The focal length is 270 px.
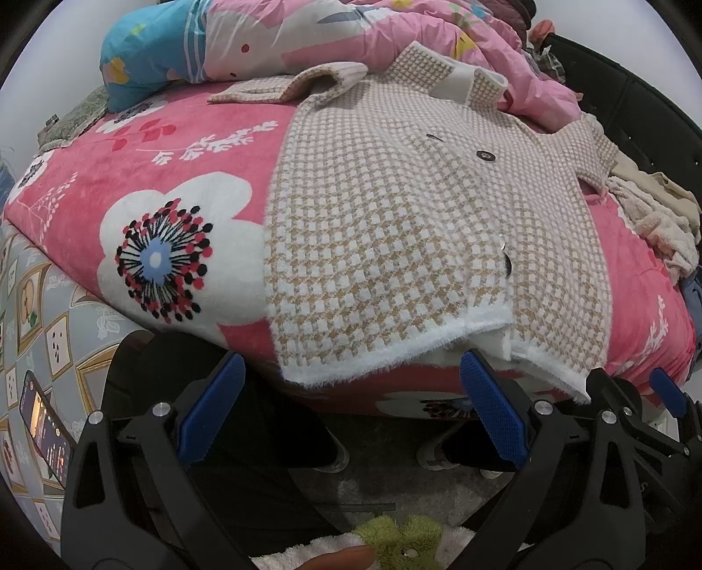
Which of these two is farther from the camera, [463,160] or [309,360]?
[463,160]

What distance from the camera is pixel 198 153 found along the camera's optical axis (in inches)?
10.85

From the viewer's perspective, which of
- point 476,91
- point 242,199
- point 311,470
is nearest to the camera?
point 242,199

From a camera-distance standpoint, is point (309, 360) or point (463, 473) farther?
point (463, 473)

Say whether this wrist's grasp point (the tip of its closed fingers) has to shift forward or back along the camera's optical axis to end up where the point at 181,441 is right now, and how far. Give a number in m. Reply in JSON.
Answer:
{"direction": "back", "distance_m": 0.075}

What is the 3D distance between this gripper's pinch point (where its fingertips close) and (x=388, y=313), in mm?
67

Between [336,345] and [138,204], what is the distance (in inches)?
10.36

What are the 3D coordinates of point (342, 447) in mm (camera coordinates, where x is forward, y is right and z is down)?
(484, -22, 347)

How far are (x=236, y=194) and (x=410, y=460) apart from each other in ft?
2.199

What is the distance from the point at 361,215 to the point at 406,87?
0.419m

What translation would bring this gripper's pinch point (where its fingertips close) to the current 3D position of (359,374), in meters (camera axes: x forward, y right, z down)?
(0.059, 0.005, 0.034)

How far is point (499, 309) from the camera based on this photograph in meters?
0.162

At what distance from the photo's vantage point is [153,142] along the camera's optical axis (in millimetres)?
305

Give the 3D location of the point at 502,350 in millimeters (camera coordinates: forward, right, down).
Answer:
(189, 120, 56)

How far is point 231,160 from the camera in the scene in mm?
266

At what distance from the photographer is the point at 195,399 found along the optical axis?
72 mm

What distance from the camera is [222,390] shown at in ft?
0.284

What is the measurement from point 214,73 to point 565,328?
773 mm

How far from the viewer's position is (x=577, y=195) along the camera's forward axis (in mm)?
294

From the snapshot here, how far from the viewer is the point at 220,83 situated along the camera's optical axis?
47.1cm

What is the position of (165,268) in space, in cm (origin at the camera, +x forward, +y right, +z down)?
(20.2, -17.0, -1.1)

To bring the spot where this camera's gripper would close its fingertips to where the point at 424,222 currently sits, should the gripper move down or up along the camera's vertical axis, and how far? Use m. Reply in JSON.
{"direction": "up", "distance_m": 0.081}

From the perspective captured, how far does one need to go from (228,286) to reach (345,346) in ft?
0.344

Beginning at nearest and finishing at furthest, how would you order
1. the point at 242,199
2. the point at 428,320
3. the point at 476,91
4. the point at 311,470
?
the point at 428,320 → the point at 242,199 → the point at 476,91 → the point at 311,470

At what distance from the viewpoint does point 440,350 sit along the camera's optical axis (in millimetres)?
199

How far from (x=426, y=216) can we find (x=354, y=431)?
56.6cm
